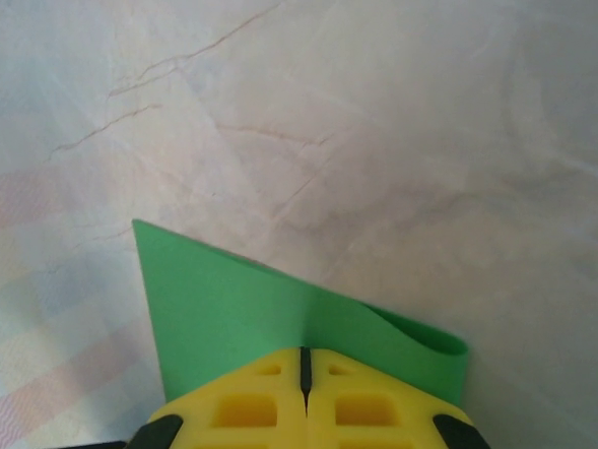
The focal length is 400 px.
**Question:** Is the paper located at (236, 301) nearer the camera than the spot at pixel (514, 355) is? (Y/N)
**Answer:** N

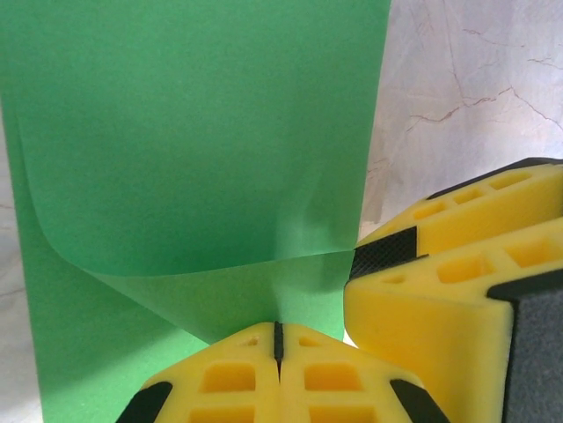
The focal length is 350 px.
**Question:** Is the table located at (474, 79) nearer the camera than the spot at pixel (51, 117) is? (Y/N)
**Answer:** N

